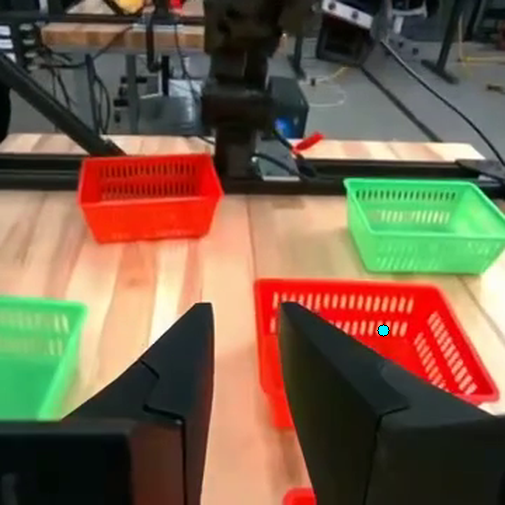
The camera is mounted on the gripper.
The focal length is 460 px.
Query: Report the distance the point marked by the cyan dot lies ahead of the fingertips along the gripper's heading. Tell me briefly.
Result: I'd say 9.8 in.
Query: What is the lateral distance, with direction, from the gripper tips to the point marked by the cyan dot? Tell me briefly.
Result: Estimate: 5.4 in right.
